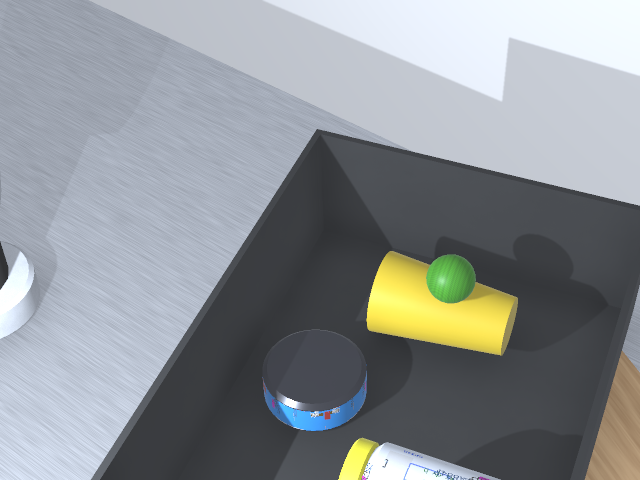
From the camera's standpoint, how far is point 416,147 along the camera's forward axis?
1561 mm

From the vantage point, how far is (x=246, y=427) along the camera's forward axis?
92.7cm

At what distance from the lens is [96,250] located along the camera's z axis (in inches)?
42.62

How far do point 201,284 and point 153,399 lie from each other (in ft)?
0.824

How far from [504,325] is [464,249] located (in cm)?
12.6

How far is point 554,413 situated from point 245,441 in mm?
252

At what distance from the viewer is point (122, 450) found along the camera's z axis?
0.778m

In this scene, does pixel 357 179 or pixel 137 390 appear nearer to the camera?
pixel 137 390

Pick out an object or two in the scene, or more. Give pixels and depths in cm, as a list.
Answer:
- can (314, 380): 91.5 cm
- cup (434, 318): 93.8 cm

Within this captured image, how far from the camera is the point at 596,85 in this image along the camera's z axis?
4.275 feet

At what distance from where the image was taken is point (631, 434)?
3.003 ft

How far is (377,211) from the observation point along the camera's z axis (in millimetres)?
1045

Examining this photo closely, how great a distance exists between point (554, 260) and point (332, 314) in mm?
201

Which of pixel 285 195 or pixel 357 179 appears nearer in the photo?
pixel 285 195

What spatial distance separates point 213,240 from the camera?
1088mm

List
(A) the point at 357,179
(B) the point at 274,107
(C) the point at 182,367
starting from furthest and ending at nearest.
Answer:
(B) the point at 274,107
(A) the point at 357,179
(C) the point at 182,367

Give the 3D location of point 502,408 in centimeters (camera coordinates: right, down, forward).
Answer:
(14.9, 13.8, 93.3)

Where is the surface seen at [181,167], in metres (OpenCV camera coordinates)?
(-0.141, -0.074, 1.166)
